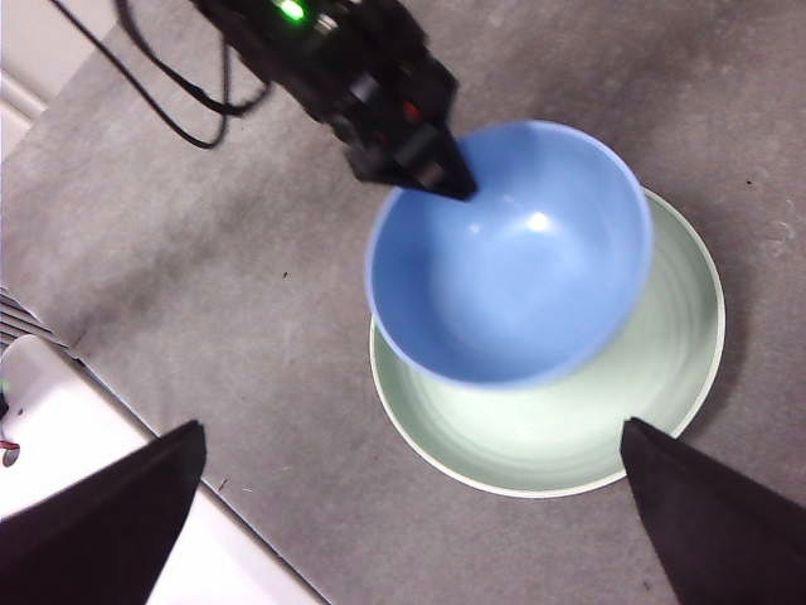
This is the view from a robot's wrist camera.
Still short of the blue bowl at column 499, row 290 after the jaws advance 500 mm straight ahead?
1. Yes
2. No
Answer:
2
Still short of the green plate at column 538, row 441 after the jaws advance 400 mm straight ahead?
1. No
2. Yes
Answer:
1
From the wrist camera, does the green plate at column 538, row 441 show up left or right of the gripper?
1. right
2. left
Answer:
1
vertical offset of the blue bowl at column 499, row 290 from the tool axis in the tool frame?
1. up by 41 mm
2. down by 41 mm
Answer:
2
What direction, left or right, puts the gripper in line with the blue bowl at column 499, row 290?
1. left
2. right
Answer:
2
